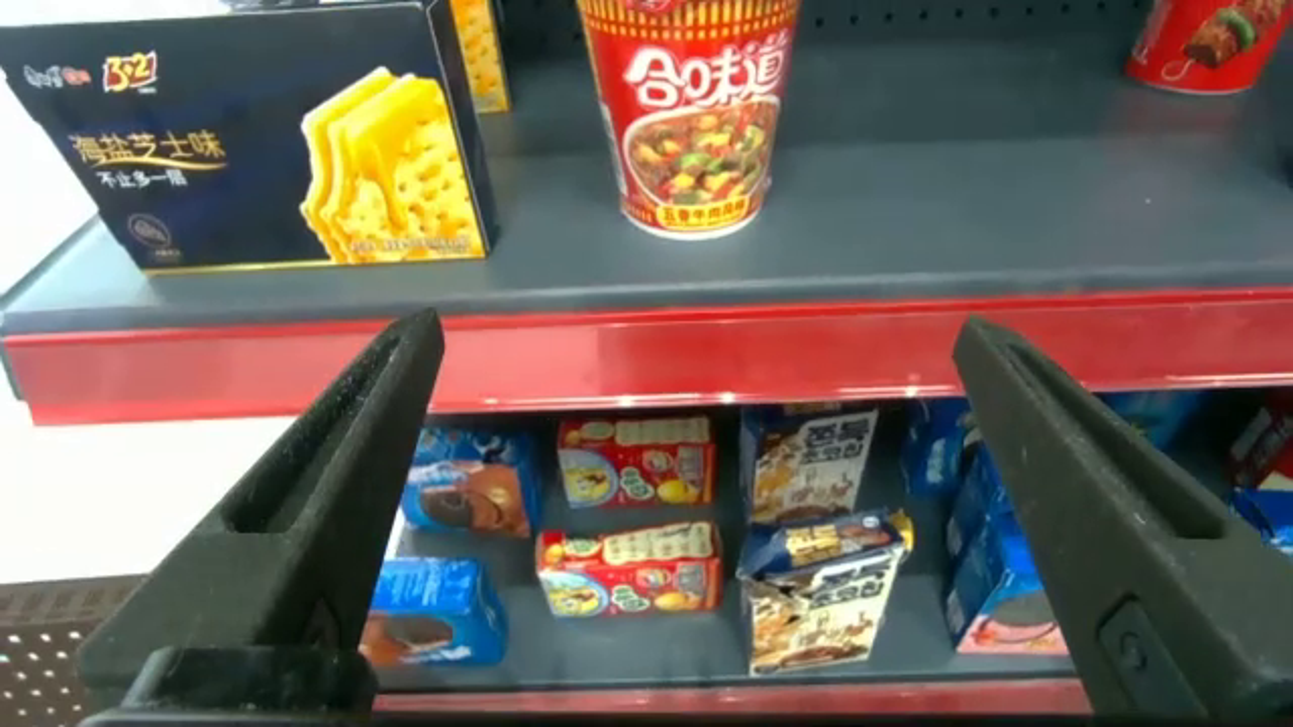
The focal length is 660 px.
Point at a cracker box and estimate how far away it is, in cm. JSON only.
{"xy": [273, 132], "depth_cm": 25.1}
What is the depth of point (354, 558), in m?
0.090
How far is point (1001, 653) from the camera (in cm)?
54.5
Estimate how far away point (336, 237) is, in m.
0.284
